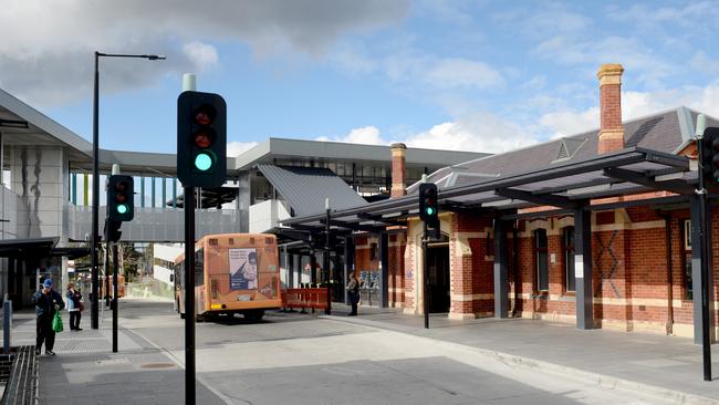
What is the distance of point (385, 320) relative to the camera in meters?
24.1

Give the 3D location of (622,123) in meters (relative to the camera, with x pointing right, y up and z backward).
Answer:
(7.26, 2.18, -20.67)

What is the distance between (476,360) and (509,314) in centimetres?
979

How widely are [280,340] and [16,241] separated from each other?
295 inches

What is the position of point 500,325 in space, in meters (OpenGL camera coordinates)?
(3.98, -3.48, -21.12)

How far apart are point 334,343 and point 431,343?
7.77 feet

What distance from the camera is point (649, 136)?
65.6 feet

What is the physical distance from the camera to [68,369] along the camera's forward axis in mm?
13930

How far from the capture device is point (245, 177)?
46.8 m

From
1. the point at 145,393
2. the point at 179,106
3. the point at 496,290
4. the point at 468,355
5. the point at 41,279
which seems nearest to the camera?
the point at 179,106

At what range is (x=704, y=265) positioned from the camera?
37.3ft

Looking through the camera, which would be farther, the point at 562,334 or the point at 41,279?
the point at 41,279

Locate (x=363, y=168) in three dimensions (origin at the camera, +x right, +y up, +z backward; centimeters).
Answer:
(23, 200, -4447)

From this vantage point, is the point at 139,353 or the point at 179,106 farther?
the point at 139,353

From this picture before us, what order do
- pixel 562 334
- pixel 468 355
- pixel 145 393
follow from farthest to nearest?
pixel 562 334 > pixel 468 355 > pixel 145 393

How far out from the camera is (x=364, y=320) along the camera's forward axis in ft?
78.4

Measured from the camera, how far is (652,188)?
1672cm

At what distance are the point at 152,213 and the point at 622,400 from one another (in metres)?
38.7

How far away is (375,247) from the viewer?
33.4 m

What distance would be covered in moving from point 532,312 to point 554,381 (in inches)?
451

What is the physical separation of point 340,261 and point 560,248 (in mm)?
17123

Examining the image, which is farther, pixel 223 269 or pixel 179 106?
pixel 223 269

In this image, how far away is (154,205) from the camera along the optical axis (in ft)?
155
